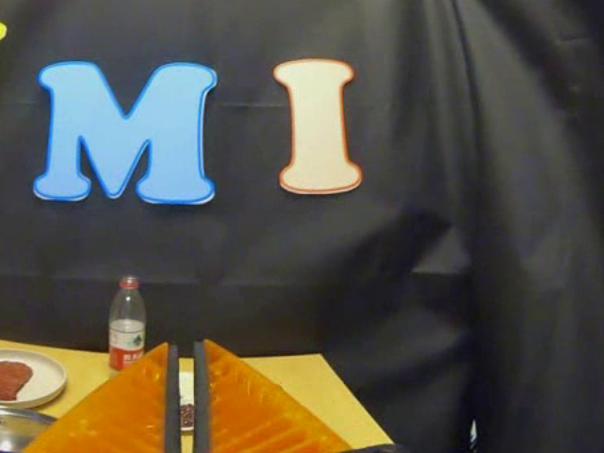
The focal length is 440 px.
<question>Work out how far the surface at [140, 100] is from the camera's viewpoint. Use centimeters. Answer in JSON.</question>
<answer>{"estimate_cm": 73.4}</answer>
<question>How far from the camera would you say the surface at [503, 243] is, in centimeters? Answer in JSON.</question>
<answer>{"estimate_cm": 76.0}</answer>
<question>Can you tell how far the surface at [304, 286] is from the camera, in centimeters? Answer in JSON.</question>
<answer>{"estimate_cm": 83.7}</answer>
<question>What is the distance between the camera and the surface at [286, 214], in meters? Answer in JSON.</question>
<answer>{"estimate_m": 0.824}</answer>
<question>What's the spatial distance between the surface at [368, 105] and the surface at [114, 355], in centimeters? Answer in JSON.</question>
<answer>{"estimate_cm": 73.4}</answer>
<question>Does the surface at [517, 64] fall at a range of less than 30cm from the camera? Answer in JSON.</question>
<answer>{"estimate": false}</answer>
